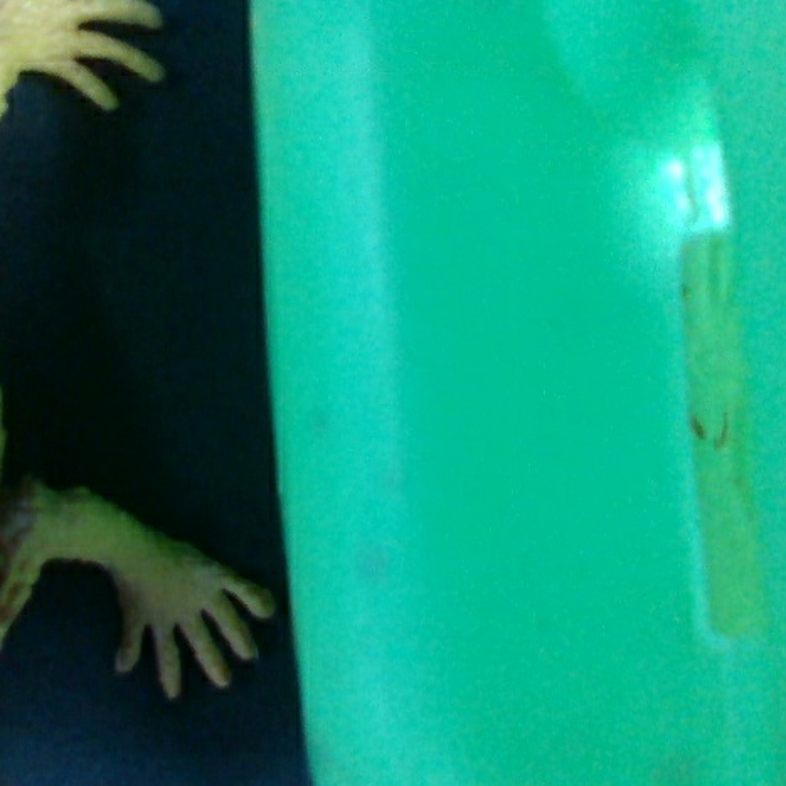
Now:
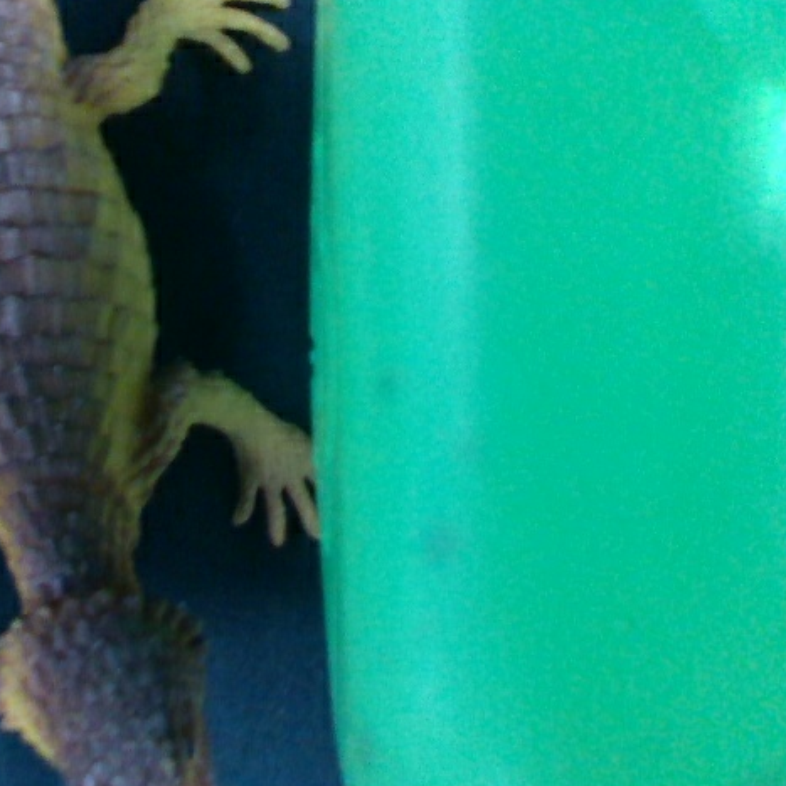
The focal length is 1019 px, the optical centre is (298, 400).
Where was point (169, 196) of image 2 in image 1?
[25, 266]
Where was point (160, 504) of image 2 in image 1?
[26, 649]
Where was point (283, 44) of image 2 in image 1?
[156, 73]
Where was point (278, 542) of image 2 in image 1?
[173, 694]
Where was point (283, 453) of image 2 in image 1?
[174, 581]
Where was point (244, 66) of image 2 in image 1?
[109, 103]
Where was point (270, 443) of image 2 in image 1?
[155, 570]
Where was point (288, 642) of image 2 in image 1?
out of view
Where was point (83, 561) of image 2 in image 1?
out of view
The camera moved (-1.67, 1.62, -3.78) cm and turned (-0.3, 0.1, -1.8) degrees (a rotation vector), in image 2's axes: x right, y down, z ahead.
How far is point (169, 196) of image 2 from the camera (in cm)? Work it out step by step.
Match in image 1: (25, 266)
Lens distortion: small
Corrected for the turn = (25, 266) rotated by (0.3, -0.1, 1.8) degrees = (27, 252)
Parallax in x = 27 - 169 = -142 px
Pixels from centre = 27 - 298 = -271 px
Depth = (focal length * move right - pixels from centre * move ahead) / parallax = (1019 * (-1.67) - (-271) * (-3.78)) / (-142) = (-1701.73 - 1024.38) / (-142) = -2726.11 / (-142) = 19.2 cm
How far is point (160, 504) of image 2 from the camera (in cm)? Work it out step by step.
Match in image 1: (26, 649)
Lens distortion: small
Corrected for the turn = (26, 649) rotated by (0.3, -0.1, 1.8) degrees = (17, 635)
Parallax in x = 17 - 160 = -143 px
Pixels from centre = 17 - 298 = -281 px
Depth = (focal length * move right - pixels from centre * move ahead) / parallax = (1019 * (-1.67) - (-281) * (-3.78)) / (-143) = (-1701.73 - 1062.18) / (-143) = -2763.91 / (-143) = 19.3 cm
